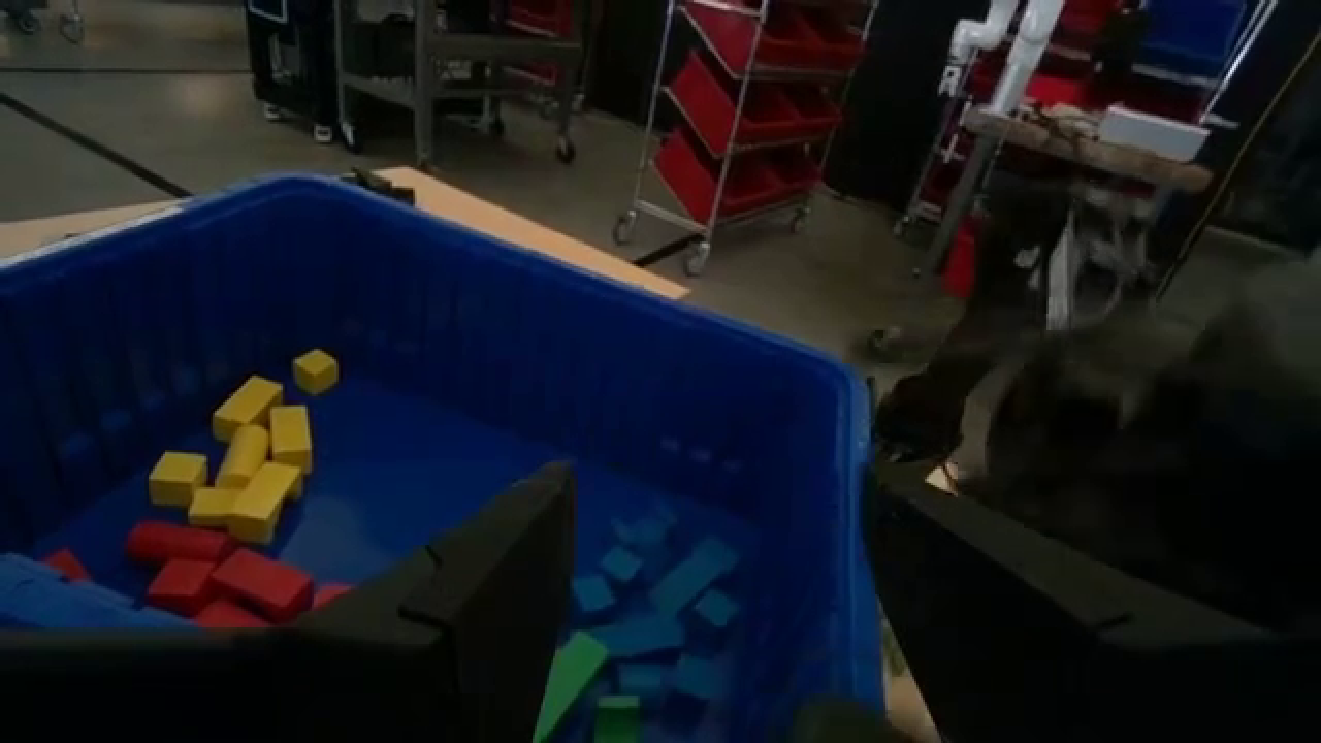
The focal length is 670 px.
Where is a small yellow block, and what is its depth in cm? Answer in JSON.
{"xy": [176, 477], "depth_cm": 51.7}
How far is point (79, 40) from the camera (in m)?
3.847
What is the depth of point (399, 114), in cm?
361.7
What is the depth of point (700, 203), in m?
3.064
